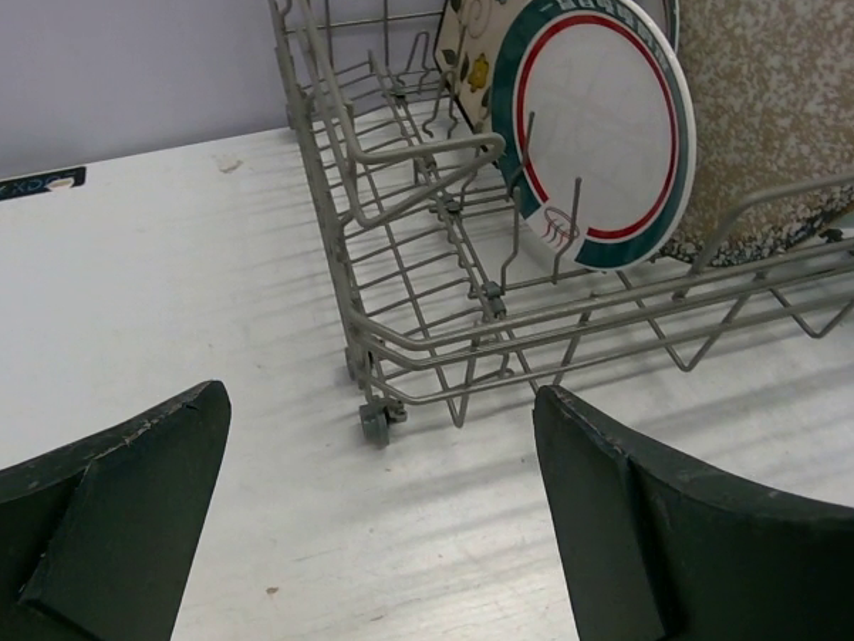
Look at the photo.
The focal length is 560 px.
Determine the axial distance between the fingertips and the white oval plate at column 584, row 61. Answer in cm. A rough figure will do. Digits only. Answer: 30
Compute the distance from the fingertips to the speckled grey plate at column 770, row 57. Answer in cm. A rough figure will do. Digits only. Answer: 37
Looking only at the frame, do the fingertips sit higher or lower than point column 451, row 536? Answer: higher
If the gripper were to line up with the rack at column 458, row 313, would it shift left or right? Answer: right
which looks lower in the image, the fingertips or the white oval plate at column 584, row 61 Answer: the fingertips
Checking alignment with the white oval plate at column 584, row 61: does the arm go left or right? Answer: right
